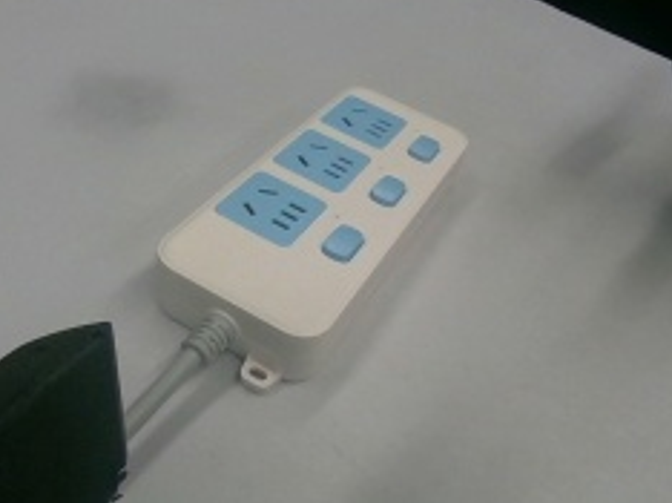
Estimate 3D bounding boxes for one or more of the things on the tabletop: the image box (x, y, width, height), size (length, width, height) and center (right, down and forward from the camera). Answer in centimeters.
- white power strip: [158, 89, 310, 302], [16.0, 7.2, 3.2], [-0.3, -1.4, 27.5] cm

